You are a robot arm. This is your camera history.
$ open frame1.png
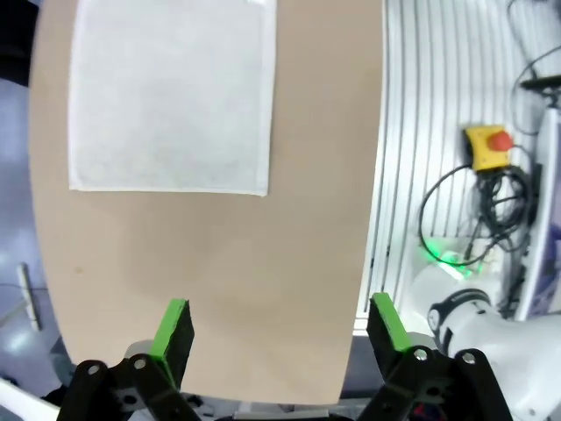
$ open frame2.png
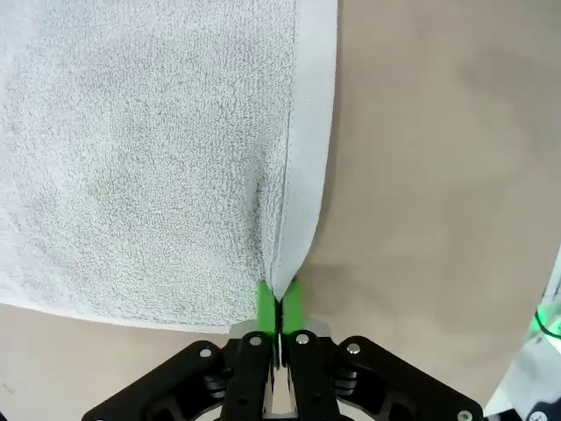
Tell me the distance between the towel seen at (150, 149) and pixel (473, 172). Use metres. about 0.150 meters
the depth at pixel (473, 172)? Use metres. about 0.130 meters
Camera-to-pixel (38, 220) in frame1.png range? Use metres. about 0.481 meters
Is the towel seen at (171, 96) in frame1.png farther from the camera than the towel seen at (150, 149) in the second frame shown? yes
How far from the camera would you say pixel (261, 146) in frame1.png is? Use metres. about 0.431 meters
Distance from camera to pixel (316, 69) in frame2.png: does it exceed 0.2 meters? no
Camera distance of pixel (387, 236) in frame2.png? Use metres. about 0.143 meters
